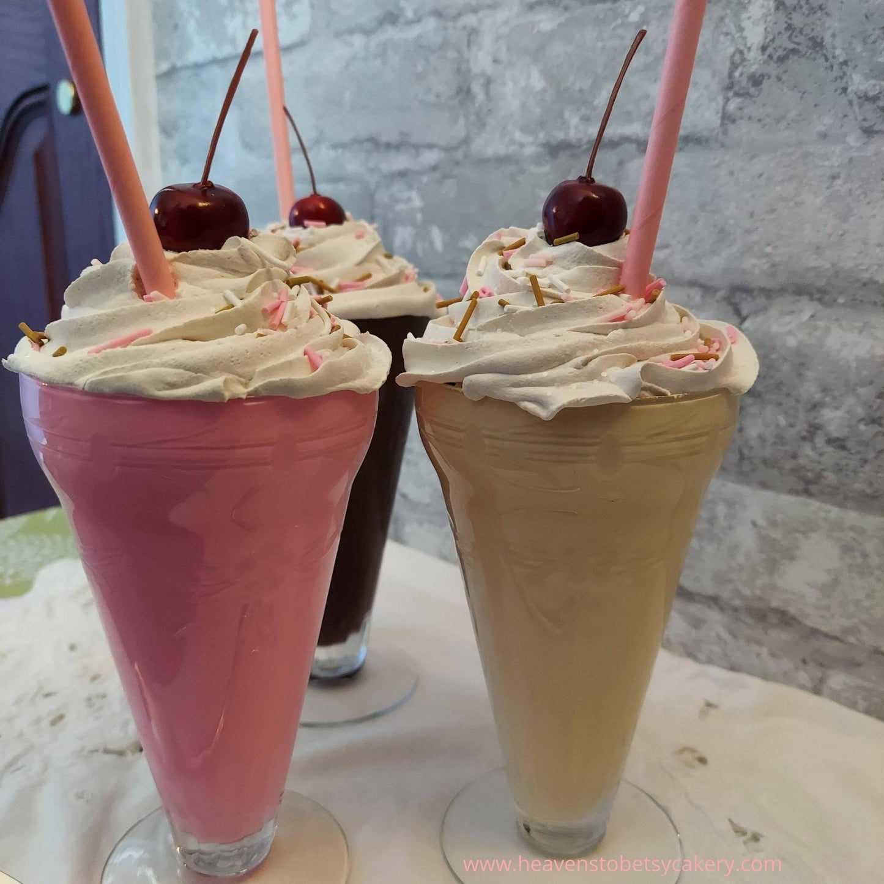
Prompt: Work out how far the surface at <697, 232> is from the camera's viewpoint.
Response: 46.4 cm

Prompt: Range to the brown glass at <372, 492>?
Response: 45.4 cm

Prompt: How much distance separates the camera from the whipped cream swirl at <570, 333>?
Response: 33.3 cm

Prompt: Straight-line distance, the clear glass foot at <361, 689> to the brown glass at <372, 492>?
Response: 8.1 cm

